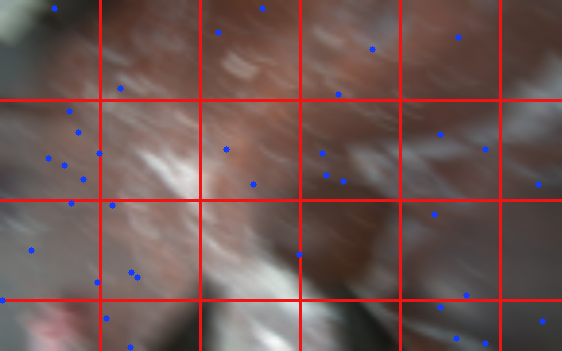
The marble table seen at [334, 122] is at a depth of 9.8 centimeters.
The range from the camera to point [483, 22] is 7.5 centimeters.
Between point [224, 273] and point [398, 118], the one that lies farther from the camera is point [224, 273].
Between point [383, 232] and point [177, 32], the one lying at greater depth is point [177, 32].
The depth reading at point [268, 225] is 11.6 centimeters.
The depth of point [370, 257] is 9.4 centimeters.
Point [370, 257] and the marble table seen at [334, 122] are 6.3 centimeters apart.
